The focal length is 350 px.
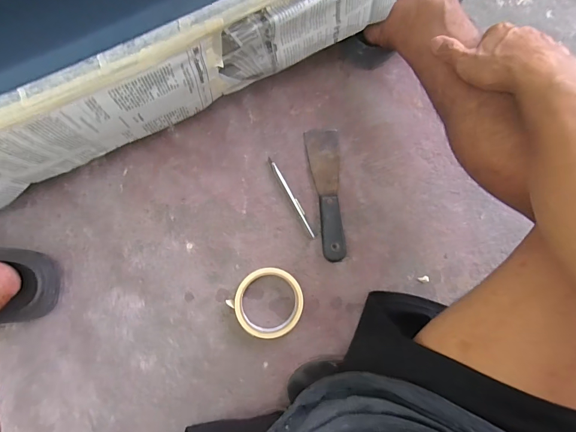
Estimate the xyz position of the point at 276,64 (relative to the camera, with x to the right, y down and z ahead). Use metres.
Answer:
(-0.014, -0.197, 0.451)

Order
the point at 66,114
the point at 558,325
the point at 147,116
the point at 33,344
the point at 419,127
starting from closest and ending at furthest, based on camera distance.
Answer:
the point at 558,325, the point at 66,114, the point at 147,116, the point at 33,344, the point at 419,127

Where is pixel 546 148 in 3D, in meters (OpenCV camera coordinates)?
(0.211, -0.055, 0.283)

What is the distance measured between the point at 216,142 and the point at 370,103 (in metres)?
0.245

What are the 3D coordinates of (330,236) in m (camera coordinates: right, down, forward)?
(0.061, 0.029, 0.498)

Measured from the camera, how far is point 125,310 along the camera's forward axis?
1.553 ft

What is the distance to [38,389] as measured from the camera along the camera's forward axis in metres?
0.451

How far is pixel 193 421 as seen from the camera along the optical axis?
1.526ft

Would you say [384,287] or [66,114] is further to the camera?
[384,287]

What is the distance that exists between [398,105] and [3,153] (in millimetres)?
509

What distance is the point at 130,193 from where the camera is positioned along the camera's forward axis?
489 mm

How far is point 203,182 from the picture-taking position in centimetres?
50.1

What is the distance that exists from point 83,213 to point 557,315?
548 millimetres

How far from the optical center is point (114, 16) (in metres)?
0.306

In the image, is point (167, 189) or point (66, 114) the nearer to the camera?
point (66, 114)

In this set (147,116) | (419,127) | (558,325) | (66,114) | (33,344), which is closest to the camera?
(558,325)

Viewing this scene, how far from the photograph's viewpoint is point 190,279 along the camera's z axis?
486mm

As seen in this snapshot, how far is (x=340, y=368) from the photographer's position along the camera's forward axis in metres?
0.464

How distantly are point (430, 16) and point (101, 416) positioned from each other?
0.670 meters

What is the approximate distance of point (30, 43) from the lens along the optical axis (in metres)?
0.291

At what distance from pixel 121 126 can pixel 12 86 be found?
115 mm

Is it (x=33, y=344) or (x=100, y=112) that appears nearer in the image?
(x=100, y=112)

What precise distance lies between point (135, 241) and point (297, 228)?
0.746ft
